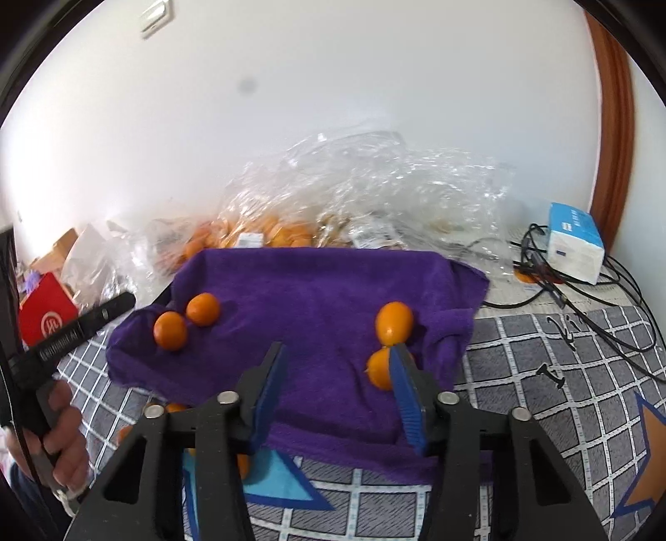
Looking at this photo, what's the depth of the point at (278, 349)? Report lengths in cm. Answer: ~10.1 centimeters
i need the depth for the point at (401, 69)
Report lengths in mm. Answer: ~265 millimeters
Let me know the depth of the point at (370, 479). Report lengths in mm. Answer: ~131 millimeters
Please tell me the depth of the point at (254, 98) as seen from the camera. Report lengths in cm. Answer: ~31.7 centimeters
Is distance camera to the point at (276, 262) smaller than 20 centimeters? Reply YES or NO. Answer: NO
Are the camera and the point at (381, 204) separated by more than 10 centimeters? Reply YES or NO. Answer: YES
